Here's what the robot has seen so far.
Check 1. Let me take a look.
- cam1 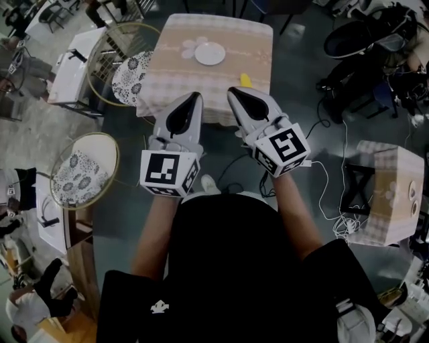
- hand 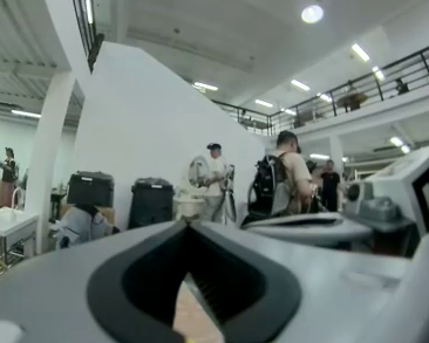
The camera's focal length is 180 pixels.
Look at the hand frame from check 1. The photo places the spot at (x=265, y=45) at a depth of 17.5 ft.
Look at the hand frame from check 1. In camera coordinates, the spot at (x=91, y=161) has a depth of 7.9 ft.
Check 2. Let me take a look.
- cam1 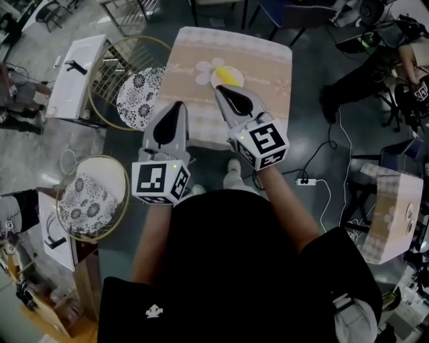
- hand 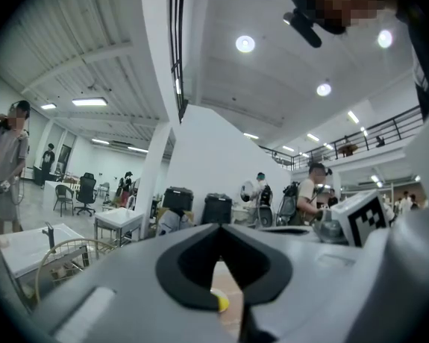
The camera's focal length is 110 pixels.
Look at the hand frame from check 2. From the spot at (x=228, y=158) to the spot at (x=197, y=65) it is 11.1 ft.
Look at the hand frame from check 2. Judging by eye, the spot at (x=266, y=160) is 11.5 ft from the camera.
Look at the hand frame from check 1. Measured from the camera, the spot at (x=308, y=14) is 9.9 ft away.
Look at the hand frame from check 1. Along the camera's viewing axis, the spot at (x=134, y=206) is 7.2 ft out.
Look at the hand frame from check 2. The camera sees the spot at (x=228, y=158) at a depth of 10.5 ft.
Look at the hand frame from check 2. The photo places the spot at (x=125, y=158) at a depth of 14.4 ft.
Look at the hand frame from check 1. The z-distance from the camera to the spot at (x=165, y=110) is 10.1 ft.
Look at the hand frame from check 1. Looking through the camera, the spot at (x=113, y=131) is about 8.5 ft away.
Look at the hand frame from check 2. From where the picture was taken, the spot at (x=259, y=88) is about 14.3 ft away.
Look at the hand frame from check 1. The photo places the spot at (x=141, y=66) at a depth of 9.3 ft.
